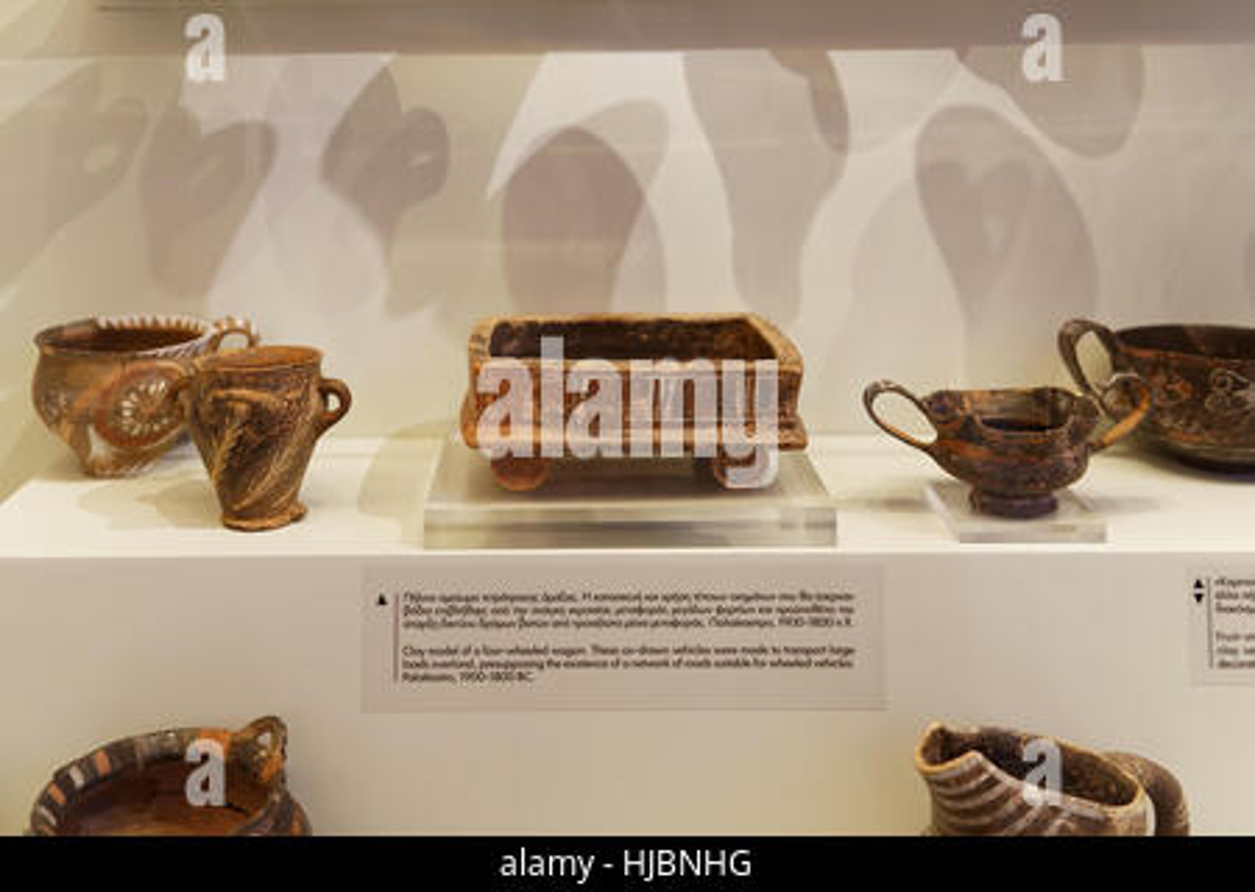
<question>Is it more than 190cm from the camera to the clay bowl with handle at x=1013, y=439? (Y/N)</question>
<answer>N</answer>
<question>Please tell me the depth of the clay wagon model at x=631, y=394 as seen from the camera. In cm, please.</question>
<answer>123.4cm</answer>
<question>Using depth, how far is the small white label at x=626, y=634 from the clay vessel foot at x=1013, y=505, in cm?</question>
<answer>24.1cm</answer>
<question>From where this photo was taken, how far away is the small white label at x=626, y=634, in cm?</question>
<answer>120.2cm</answer>
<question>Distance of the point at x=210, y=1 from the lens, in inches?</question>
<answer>53.8in</answer>
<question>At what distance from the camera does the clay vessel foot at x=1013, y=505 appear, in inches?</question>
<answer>49.6in</answer>
